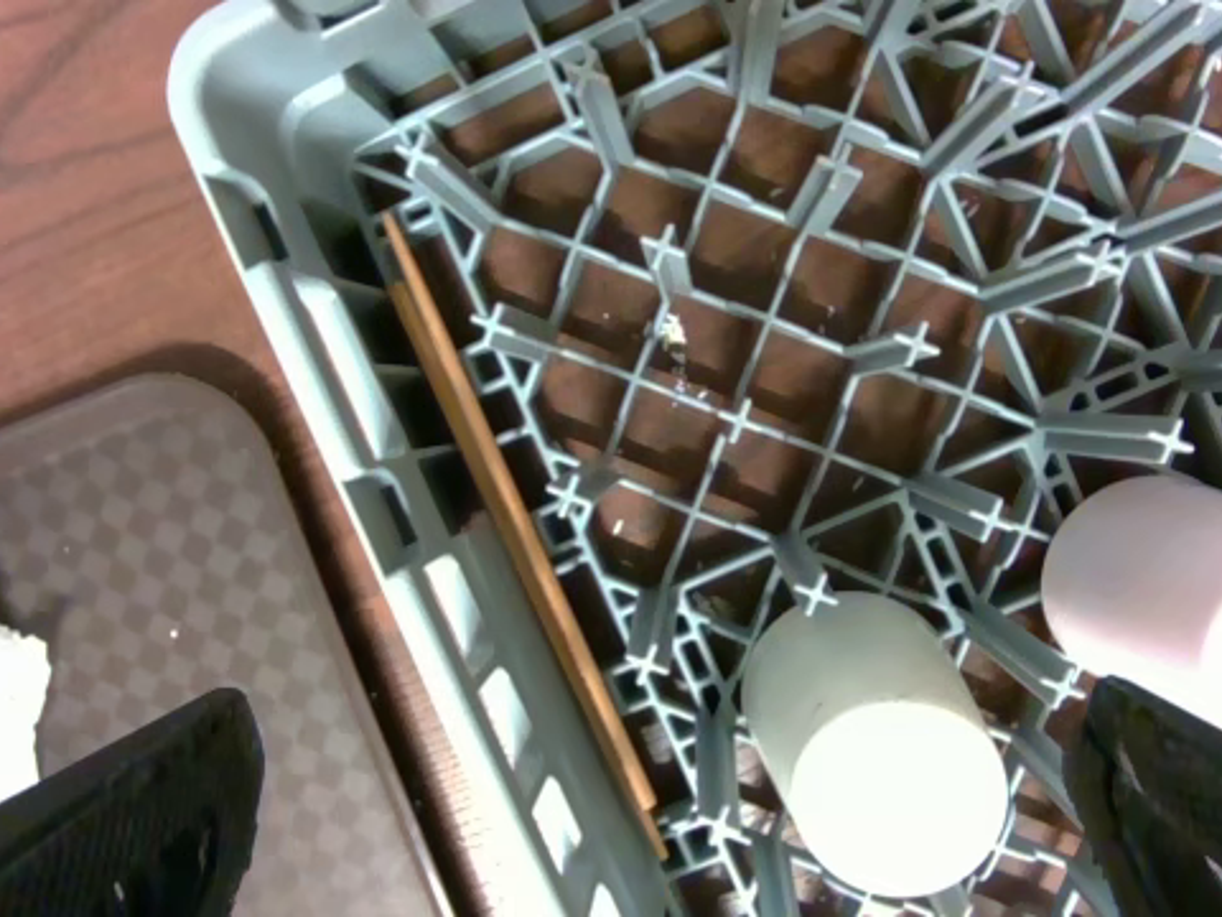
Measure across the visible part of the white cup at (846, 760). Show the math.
Actual size: about 6.0 cm
Edges: (779, 794), (970, 698)
Size in the image = sqrt((970 - 779)^2 + (794 - 698)^2) = 214 px
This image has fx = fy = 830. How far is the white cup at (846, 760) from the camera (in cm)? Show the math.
Distance from the camera = focal length * actual size / size in the image = 830 * 6.0 / 214 = 23.3 cm
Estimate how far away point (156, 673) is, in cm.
34.4
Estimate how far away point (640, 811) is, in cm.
31.7
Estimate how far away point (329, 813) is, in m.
0.34
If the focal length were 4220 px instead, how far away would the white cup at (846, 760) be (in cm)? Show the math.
Distance from the camera = focal length * actual size / size in the image = 4220 * 6.0 / 214 = 118.3 cm
